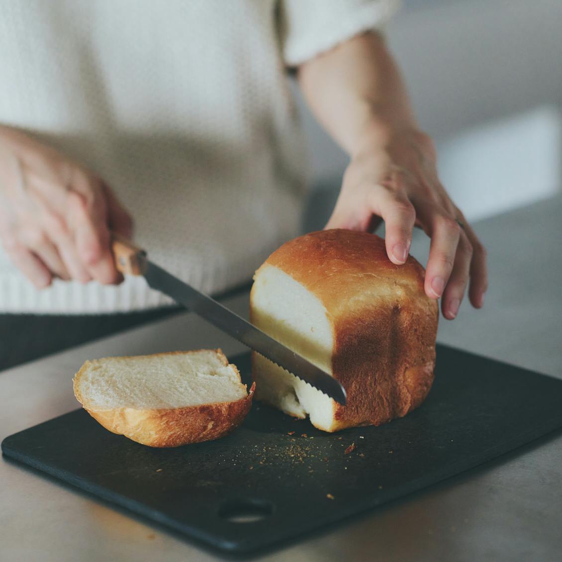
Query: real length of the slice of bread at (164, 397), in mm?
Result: 127 millimeters
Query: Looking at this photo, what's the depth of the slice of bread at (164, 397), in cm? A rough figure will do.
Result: 87 centimeters
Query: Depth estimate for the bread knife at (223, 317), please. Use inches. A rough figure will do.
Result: 36 inches
